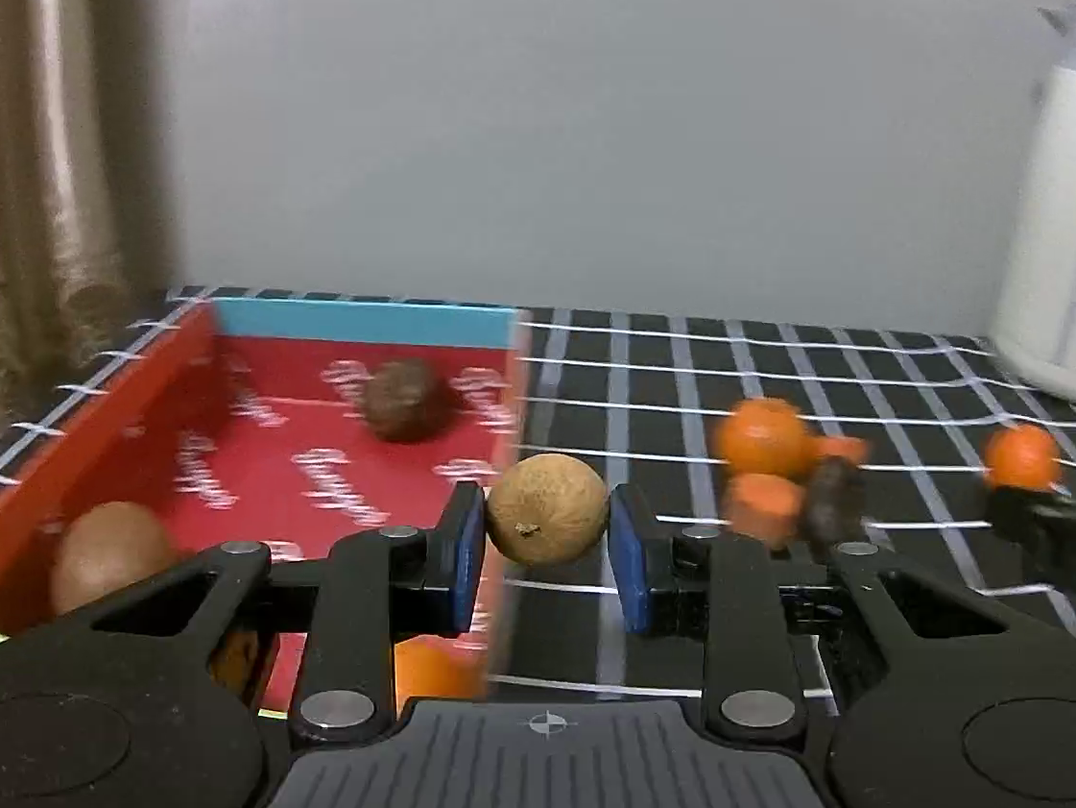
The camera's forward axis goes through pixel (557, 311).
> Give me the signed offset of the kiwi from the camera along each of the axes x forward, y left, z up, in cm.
(18.4, 13.6, -7.1)
